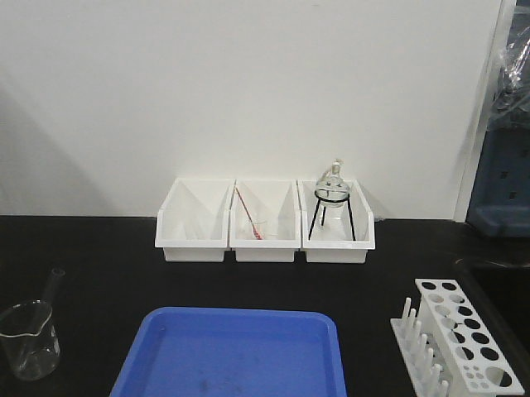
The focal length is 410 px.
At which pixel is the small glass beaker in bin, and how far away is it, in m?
(258, 224), 1.043 m
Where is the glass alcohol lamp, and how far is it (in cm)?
(333, 193), 94.0 cm
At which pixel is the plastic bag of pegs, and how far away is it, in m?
(510, 104), 0.875 m
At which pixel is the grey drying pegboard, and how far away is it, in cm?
(500, 204), 103.8 cm
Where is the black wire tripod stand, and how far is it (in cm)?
(354, 234), 99.4 cm
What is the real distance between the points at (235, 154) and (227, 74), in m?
0.195
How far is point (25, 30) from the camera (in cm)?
91.1
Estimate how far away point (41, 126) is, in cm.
100.9
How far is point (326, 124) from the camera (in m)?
0.990
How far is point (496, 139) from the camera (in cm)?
96.6
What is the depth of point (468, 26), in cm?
89.8
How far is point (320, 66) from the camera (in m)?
0.939
